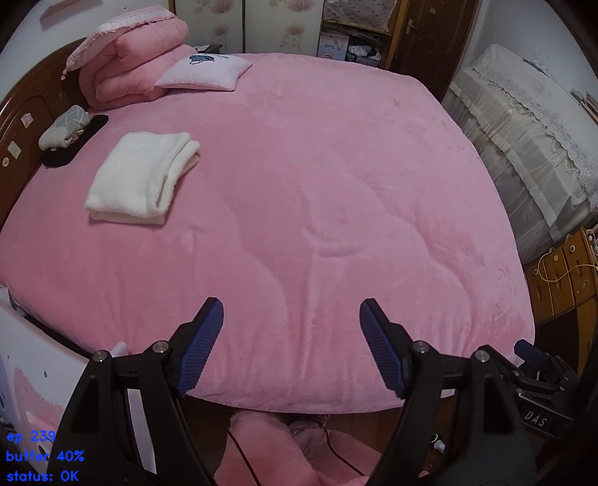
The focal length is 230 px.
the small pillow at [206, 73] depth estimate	0.840 m.
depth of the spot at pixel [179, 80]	0.825 m.
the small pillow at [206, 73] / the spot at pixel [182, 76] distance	0.135 m.
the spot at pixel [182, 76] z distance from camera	0.824 m.
